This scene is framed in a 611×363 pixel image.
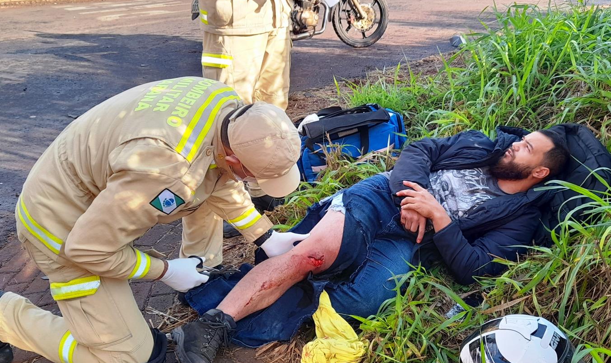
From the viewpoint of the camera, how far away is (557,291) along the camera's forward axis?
2165 millimetres

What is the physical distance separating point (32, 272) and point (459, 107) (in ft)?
9.46

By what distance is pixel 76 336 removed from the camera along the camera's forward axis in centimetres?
214

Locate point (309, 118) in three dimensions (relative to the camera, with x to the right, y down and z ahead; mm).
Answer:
(25, -432, 3704)

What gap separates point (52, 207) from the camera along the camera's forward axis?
2027mm

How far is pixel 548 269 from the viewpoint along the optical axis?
87.6 inches

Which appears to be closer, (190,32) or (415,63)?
(415,63)

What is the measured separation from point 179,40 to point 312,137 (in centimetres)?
443

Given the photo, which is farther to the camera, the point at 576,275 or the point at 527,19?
the point at 527,19

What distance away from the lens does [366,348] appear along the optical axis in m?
2.24

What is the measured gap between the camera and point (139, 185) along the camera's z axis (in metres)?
1.82

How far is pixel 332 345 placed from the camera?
2235 mm

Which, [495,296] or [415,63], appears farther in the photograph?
[415,63]

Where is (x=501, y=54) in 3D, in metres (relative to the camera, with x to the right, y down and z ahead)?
(1.37, -0.88, 3.72)

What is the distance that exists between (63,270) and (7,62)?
17.7 ft

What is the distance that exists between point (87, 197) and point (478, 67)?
9.40ft

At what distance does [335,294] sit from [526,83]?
6.69 feet

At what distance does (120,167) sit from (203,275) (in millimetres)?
793

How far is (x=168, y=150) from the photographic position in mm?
1862

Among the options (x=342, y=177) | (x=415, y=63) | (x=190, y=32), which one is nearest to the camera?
(x=342, y=177)

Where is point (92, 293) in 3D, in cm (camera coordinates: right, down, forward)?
(-83, 44, 211)

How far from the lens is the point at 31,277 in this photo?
9.53ft

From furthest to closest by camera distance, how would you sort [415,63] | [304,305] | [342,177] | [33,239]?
[415,63] > [342,177] > [304,305] > [33,239]
